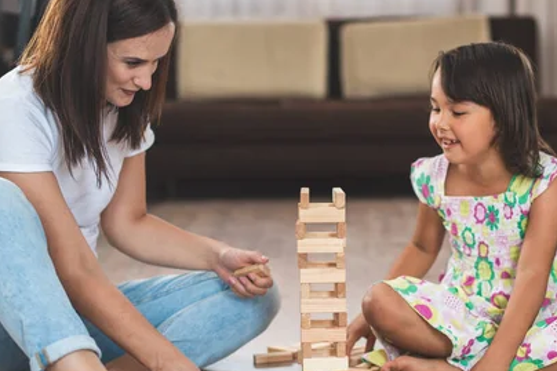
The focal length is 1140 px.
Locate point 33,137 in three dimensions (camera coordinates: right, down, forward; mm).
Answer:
(-345, -68, 1626)

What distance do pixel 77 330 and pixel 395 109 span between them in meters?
3.10

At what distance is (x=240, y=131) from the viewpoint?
4.49 m

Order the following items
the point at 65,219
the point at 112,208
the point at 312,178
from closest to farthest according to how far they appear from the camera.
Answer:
the point at 65,219
the point at 112,208
the point at 312,178

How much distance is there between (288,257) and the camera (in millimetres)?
3120

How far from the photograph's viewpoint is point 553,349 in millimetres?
1772

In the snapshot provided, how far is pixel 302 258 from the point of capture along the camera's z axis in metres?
1.63

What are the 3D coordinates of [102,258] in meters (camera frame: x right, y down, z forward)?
(-0.48, 0.20, 3.16)

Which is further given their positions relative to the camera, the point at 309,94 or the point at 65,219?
the point at 309,94

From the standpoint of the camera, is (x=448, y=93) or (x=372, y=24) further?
(x=372, y=24)

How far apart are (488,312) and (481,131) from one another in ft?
0.99

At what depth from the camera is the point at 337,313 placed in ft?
5.27

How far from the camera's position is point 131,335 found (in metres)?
1.59

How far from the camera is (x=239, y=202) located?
444 cm

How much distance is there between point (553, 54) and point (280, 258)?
8.62ft

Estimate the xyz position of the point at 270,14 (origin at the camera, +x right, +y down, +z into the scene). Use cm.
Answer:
(-3, -80, 535)

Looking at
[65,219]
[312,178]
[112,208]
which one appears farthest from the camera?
[312,178]

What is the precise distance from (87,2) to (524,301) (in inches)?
31.7

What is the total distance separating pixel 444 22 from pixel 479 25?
151mm

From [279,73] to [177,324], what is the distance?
10.4 ft

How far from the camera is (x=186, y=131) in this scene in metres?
4.50

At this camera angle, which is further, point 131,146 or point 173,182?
point 173,182

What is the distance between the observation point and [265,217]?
3.98 m
